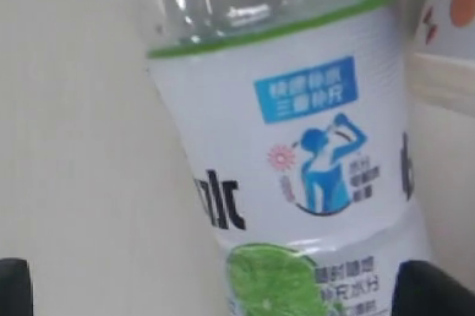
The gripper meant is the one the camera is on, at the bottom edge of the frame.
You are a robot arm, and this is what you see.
Sideways distance, fingertips to the lime bottle located at (268, 9)?
-> right by 1.9 cm
how far do I still have to push forward to be even with the lime bottle located at (268, 9)
A. 15.6 cm
B. 23.2 cm
C. 34.5 cm
D. 10.5 cm
-> D
in gripper frame, up/down to the lime bottle located at (268, 9)?
A. down by 4.2 cm
B. up by 4.2 cm
-> B
